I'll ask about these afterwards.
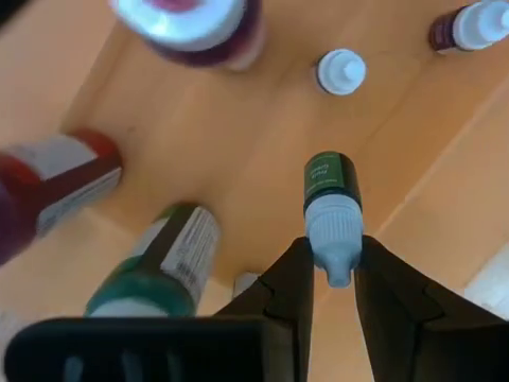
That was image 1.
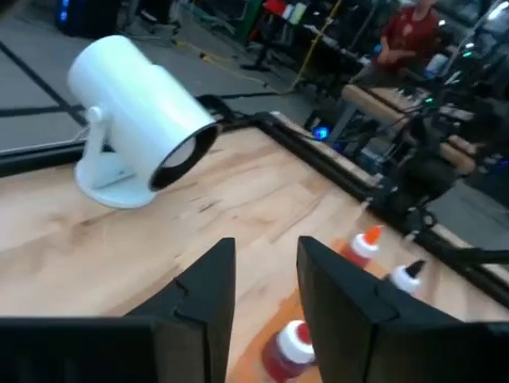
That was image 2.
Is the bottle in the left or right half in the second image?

right

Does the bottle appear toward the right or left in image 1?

left

